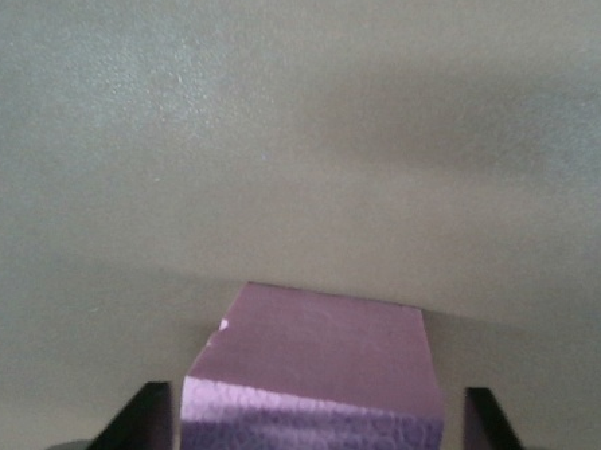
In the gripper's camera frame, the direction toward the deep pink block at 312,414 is up.
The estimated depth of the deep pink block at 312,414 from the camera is 11.9 cm.
